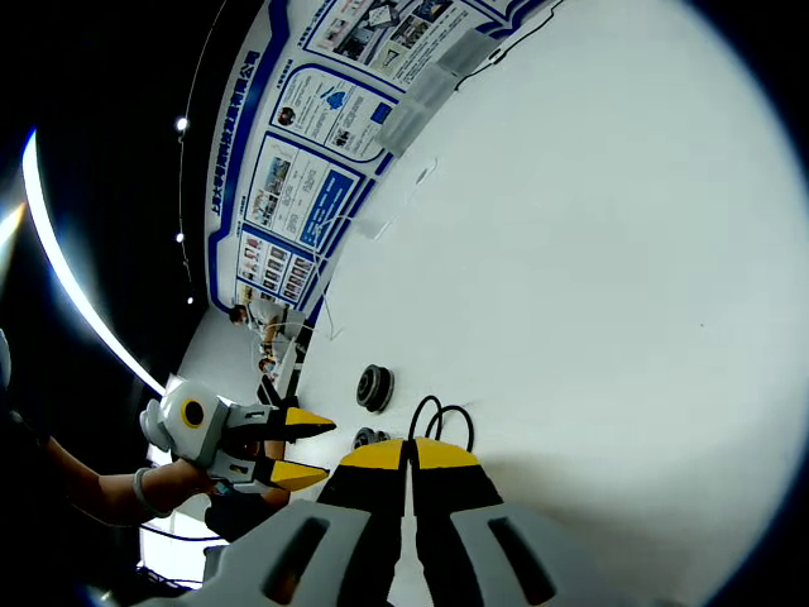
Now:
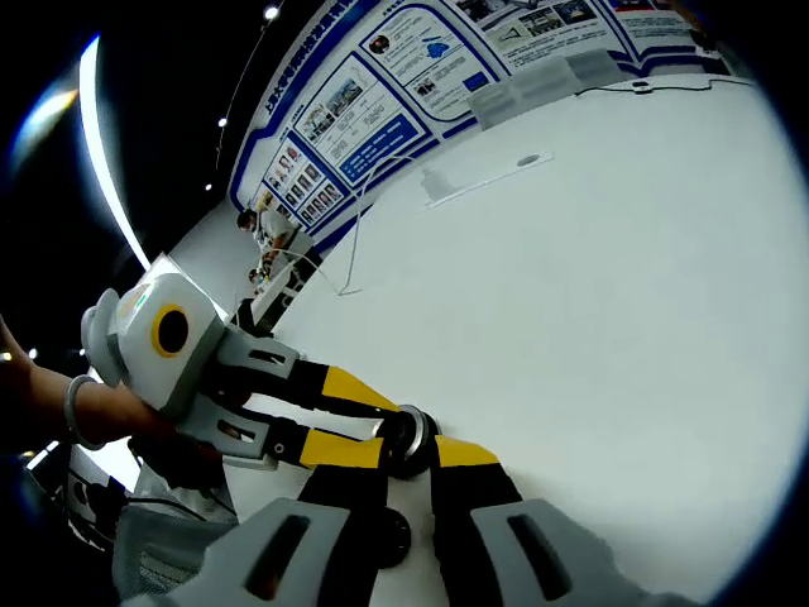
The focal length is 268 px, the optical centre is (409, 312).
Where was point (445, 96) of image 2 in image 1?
[362, 138]
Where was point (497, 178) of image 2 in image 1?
[406, 202]
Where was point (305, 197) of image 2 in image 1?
[281, 278]
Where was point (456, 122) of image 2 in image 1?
[381, 156]
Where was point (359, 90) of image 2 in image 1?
[287, 164]
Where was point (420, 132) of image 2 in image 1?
[355, 179]
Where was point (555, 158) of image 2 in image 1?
[438, 165]
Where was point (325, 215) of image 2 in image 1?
[305, 287]
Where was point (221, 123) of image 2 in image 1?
[179, 238]
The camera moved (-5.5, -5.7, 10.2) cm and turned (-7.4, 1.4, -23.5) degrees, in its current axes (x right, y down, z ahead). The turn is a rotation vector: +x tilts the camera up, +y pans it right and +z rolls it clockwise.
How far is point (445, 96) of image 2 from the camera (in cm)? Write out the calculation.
Match in image 1: (362, 138)
Lens distortion: too large to triangulate
Estimated depth ≈ 151.0 cm
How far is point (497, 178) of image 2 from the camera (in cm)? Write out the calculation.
Match in image 1: (406, 202)
Lens distortion: too large to triangulate
Estimated depth ≈ 36.5 cm
